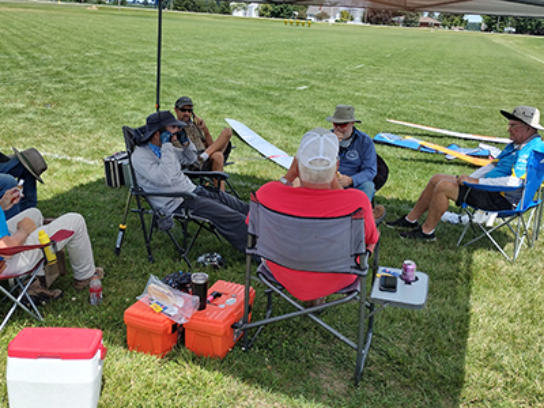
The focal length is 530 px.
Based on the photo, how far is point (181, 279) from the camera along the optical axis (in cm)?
364

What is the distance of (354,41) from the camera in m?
39.6

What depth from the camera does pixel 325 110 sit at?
480 inches

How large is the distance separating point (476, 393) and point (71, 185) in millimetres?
4919

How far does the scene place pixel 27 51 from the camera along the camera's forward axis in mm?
18710

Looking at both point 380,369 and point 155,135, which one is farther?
point 155,135

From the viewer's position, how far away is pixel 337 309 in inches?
159

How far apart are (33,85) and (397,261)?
35.8 feet

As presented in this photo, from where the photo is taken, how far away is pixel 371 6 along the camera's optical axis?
6220 millimetres

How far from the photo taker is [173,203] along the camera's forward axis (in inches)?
183

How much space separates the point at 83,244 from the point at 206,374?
1452mm

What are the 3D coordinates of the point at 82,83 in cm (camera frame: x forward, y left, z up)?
(1330, 480, 304)

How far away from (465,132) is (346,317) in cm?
797

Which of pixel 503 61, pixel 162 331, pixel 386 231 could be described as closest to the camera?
pixel 162 331

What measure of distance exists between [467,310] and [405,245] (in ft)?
4.06

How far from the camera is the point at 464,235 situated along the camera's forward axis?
5534 mm

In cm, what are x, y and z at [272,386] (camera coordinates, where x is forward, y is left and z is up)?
(315, 0, -108)

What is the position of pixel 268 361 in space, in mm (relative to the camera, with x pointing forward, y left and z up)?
(3403, 23, -1000)

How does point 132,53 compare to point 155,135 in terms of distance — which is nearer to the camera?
point 155,135

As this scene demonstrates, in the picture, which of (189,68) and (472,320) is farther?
(189,68)

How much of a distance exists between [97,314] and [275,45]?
92.0 ft

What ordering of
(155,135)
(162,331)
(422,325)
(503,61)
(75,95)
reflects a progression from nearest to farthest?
(162,331), (422,325), (155,135), (75,95), (503,61)

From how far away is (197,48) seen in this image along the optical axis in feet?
78.8
